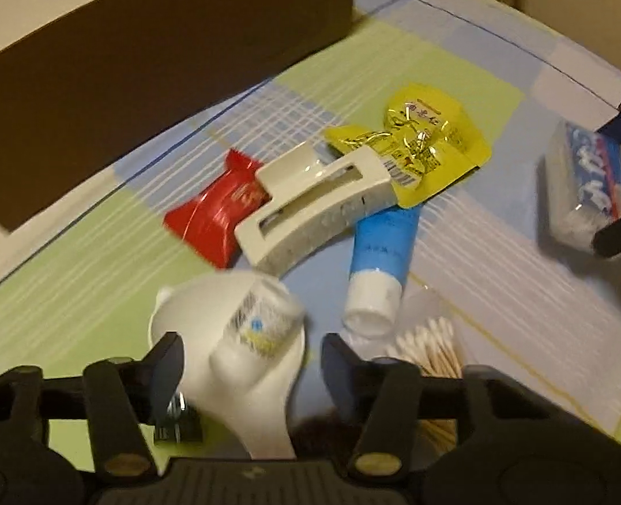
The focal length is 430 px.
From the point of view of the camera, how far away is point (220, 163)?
0.931 feet

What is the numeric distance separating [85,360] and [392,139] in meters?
0.23

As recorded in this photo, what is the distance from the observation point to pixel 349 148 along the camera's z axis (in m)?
0.27

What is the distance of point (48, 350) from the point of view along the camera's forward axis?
21.0 centimetres

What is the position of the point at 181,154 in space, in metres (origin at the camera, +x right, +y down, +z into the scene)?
(-0.089, -0.069, 0.286)

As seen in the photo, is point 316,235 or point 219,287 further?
point 316,235

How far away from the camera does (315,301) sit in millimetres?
234

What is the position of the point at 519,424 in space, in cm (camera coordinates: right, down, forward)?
(4.0, 3.2, 7.0)

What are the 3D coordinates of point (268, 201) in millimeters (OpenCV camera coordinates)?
(-23, -28, 236)

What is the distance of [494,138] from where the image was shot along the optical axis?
30.3 cm

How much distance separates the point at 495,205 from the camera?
270 mm

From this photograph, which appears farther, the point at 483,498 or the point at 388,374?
the point at 388,374

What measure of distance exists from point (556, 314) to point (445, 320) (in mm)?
81

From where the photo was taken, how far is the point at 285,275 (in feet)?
0.79

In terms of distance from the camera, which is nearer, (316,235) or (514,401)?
(514,401)

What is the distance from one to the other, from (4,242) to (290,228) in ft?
0.66

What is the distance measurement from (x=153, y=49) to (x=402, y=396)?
0.809ft

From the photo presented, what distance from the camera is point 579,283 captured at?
0.793 feet

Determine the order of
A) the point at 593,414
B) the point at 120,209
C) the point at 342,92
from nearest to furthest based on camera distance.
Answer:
the point at 593,414 < the point at 120,209 < the point at 342,92

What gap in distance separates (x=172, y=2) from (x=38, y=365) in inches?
9.13

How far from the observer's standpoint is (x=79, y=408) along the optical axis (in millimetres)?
84

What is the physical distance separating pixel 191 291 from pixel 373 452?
0.15m

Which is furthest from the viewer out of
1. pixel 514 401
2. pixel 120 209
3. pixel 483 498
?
pixel 120 209
